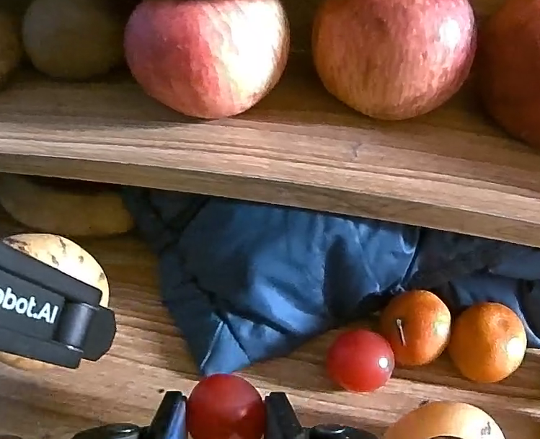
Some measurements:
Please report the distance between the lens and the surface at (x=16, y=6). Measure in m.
0.238 m
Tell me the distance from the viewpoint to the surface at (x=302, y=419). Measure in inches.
7.5 in
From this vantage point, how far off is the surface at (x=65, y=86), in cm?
24.2 cm
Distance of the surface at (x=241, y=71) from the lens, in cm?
19.1 cm
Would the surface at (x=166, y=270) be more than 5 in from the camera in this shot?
Yes
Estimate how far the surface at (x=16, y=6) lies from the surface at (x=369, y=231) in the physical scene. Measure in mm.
203 mm
